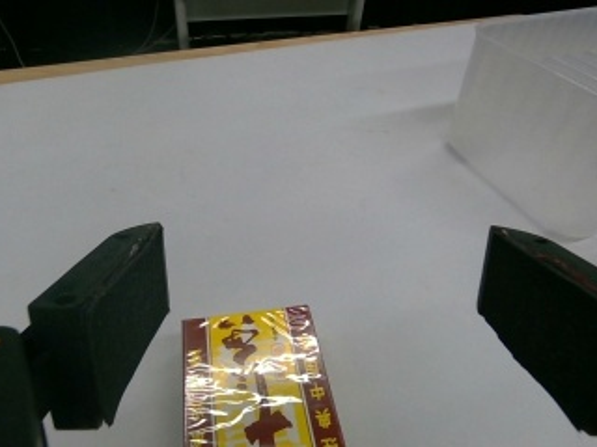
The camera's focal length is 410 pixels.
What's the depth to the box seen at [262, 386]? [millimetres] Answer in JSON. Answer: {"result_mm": 165}
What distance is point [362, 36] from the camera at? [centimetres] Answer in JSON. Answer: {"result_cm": 48.5}
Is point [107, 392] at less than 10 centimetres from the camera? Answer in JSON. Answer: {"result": true}
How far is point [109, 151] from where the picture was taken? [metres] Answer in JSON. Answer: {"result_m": 0.299}
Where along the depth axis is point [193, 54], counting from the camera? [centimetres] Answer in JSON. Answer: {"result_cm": 42.4}
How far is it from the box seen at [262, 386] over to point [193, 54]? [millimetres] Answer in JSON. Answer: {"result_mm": 370}
